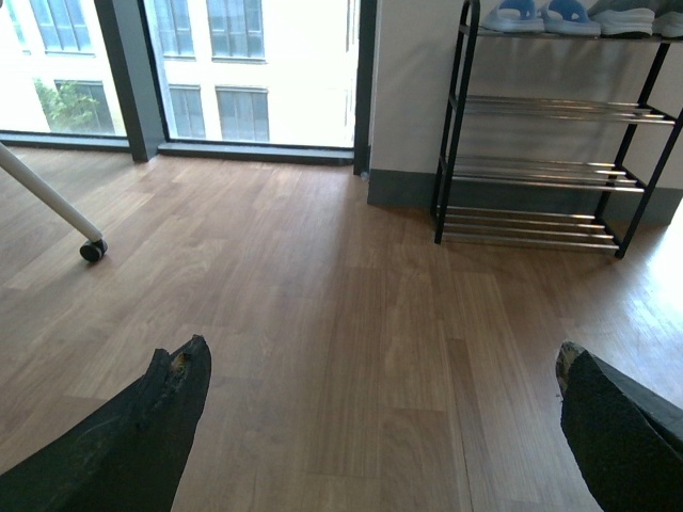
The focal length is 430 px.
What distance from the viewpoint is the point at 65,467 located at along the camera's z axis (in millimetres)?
60

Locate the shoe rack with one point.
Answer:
(544, 117)

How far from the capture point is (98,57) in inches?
66.15

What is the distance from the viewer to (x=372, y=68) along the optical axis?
4.570 ft

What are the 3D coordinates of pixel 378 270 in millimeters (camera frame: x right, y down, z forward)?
(90, 19, 1033)

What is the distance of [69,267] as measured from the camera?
3.396 feet

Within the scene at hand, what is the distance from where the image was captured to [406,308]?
2.980 ft

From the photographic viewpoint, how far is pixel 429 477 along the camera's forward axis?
0.601 m

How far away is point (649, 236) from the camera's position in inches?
46.93

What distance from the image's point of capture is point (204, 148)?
1.737m

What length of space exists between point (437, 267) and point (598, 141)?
1.945 ft

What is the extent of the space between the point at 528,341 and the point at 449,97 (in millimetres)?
677

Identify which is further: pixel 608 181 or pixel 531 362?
pixel 608 181

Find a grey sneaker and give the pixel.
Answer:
[633,16]

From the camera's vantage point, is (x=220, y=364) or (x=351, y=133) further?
(x=351, y=133)

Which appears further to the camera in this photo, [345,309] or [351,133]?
[351,133]

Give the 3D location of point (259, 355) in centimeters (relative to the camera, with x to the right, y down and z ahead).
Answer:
(-15.0, 17.2, 78.7)

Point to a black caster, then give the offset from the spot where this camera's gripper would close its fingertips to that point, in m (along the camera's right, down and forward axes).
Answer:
(94, 250), offset (-0.630, -0.053, 0.965)

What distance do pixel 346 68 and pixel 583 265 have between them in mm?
1081

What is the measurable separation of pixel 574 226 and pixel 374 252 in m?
0.617
